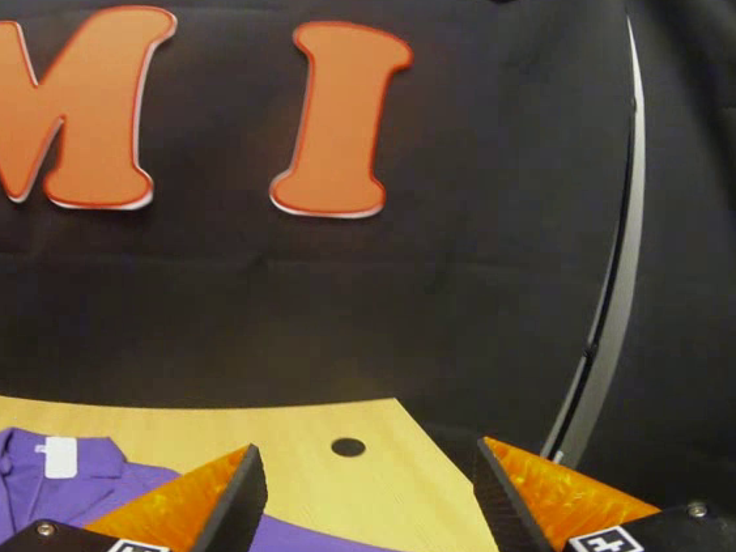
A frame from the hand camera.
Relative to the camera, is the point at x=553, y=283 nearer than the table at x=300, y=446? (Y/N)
N

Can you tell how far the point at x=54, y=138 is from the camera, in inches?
Roughly 15.3 inches from the viewpoint.

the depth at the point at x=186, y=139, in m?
Depth: 0.456 metres.

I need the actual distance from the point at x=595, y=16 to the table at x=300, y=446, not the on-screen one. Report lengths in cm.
Approximately 98.5 centimetres.

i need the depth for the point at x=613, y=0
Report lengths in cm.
It's about 52.7 centimetres away.

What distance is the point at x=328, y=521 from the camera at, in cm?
Somewhere near 42.2 centimetres.

